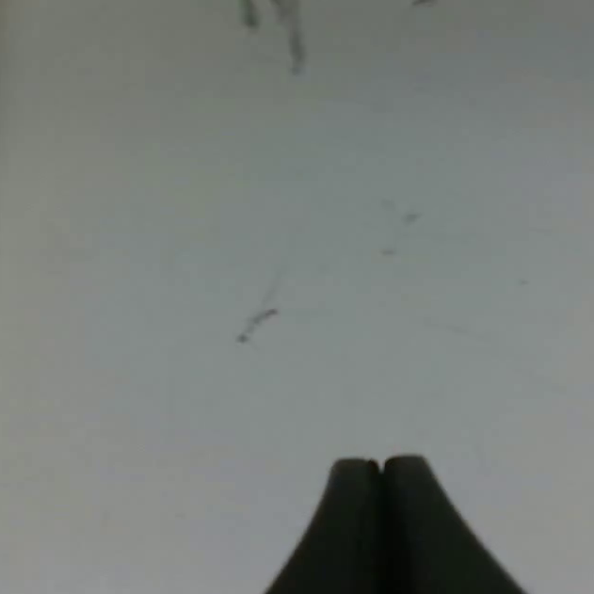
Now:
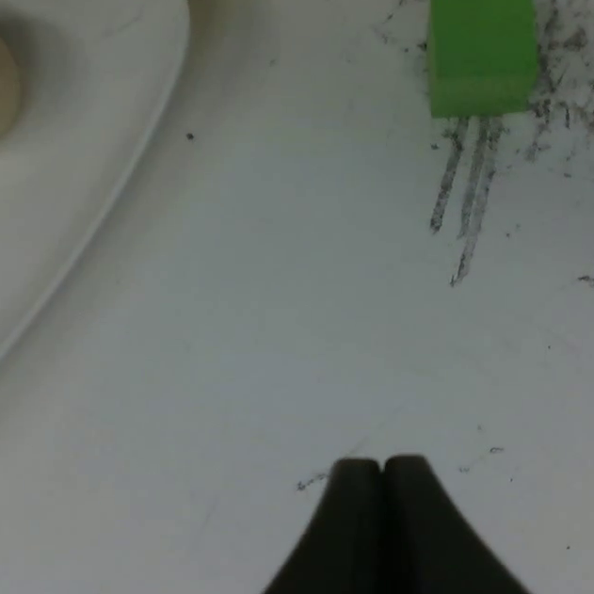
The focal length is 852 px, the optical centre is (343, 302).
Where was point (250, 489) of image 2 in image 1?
[182, 355]
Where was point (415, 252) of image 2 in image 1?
[243, 57]
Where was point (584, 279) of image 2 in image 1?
[418, 2]
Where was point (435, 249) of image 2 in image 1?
[261, 45]
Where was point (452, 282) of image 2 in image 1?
[290, 69]
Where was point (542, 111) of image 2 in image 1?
out of view
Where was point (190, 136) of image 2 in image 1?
out of view
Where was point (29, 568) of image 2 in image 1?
[18, 510]
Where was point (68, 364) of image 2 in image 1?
out of view
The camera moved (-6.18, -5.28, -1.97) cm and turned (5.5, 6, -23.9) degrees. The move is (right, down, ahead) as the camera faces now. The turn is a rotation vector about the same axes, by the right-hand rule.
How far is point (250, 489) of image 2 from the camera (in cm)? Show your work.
Match in image 1: (182, 355)
Lens distortion: small
Without the rotation = (182, 355) rotated by (-5.5, -6, 23.9) degrees = (63, 347)
Parallax in x = 63 − 250 = -187 px
Pixels from centre = 63 − 343 = -280 px
Depth = (focal length × move right − pixels from centre × move ahead) ÷ parallax = (852 × (-6.18) − (-280) × (-1.97)) ÷ (-187) = (-5265.36 − 551.6) ÷ (-187) = -5816.96 ÷ (-187) = 31.1 cm
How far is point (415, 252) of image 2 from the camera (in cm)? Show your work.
Match in image 1: (243, 57)
Lens distortion: small
Without the rotation = (243, 57) rotated by (-5.5, -6, 23.9) degrees = (248, 102)
Parallax in x = 248 − 415 = -167 px
Pixels from centre = 248 − 343 = -95 px
Depth = (focal length × move right − pixels from centre × move ahead) ÷ parallax = (852 × (-6.18) − (-95) × (-1.97)) ÷ (-167) = (-5265.36 − 187.15) ÷ (-167) = -5452.51 ÷ (-167) = 32.6 cm
